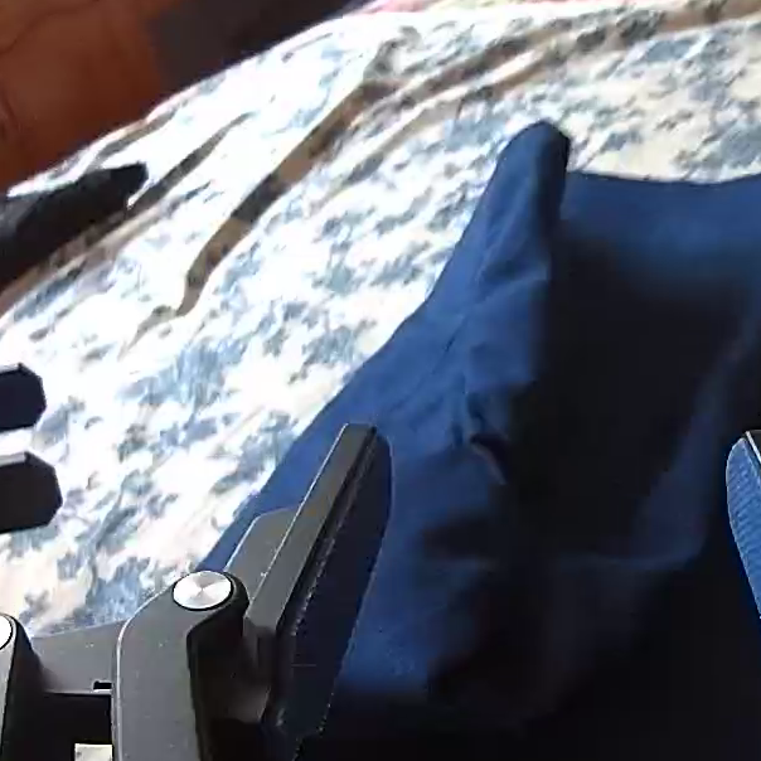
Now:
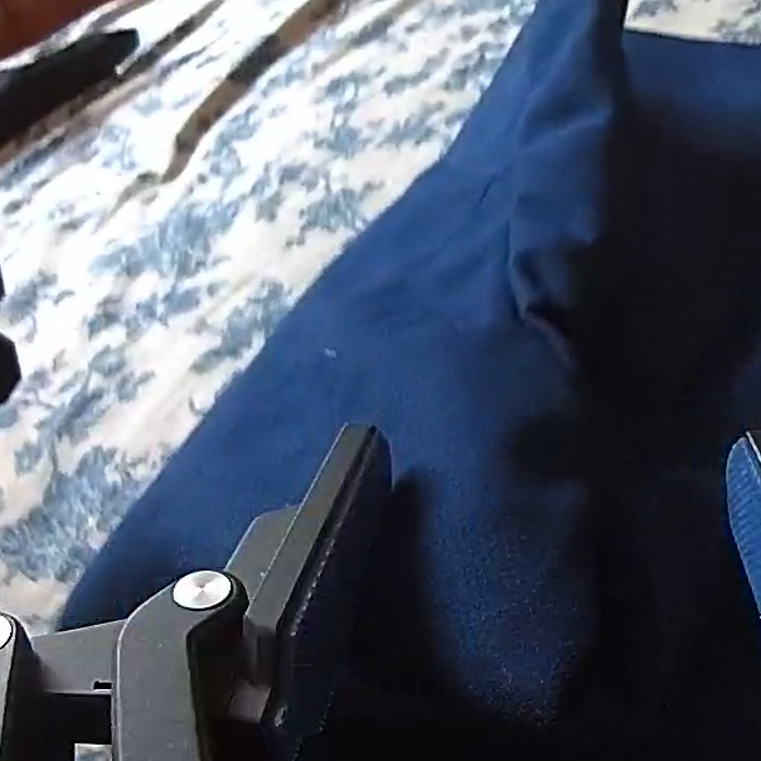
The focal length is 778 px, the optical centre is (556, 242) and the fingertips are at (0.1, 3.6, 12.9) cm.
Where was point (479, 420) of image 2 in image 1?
[433, 520]
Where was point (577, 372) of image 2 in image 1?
[509, 489]
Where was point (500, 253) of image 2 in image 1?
[455, 398]
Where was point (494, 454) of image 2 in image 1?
[442, 543]
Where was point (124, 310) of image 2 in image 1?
[149, 437]
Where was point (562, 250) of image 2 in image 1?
[504, 392]
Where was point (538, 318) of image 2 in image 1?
[480, 446]
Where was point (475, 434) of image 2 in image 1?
[429, 529]
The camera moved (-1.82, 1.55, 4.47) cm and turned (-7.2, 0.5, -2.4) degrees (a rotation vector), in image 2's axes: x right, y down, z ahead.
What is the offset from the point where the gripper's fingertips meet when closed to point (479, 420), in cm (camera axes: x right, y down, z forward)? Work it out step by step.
In image 1: (433, 520)
Lens distortion: too large to triangulate
Depth: about 14.4 cm
Right of the camera = (x - centre x) * depth / focal length = (479 - 556) * 14.4 / 778 = -1.4 cm
Down from the camera = (y - centre y) * depth / focal length = (420 - 242) * 14.4 / 778 = 3.3 cm
From the fingertips = (right, down, depth) - fingertips = (-1.4, 3.3, 14.4) - (0.1, 3.6, 12.9) = (-1.5, -0.3, 1.5) cm
Between the fingers? no
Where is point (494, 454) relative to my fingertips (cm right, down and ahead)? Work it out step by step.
In image 1: (442, 543)
Lens distortion: too large to triangulate
Depth: about 13.5 cm
Right of the camera = (x - centre x) * depth / focal length = (494 - 556) * 13.5 / 778 = -1.1 cm
Down from the camera = (y - centre y) * depth / focal length = (454 - 242) * 13.5 / 778 = 3.7 cm
From the fingertips = (right, down, depth) - fingertips = (-1.1, 3.7, 13.5) - (0.1, 3.6, 12.9) = (-1.2, 0.1, 0.6) cm
Between the fingers? maybe
